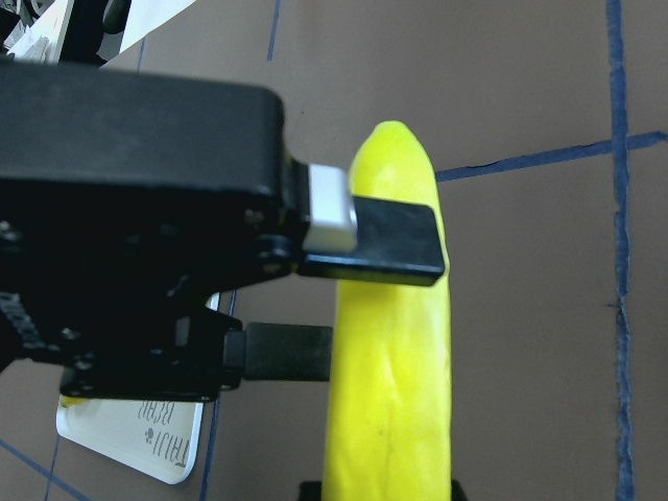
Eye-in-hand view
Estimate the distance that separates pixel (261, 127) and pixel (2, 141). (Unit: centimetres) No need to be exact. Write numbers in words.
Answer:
Five centimetres.
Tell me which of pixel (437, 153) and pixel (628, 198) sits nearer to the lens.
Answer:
Pixel (628, 198).
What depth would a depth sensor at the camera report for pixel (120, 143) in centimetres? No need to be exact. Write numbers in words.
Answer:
Nine centimetres.
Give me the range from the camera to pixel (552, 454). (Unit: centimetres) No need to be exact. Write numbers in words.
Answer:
Thirty-one centimetres.
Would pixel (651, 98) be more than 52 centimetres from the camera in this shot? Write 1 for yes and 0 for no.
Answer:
0
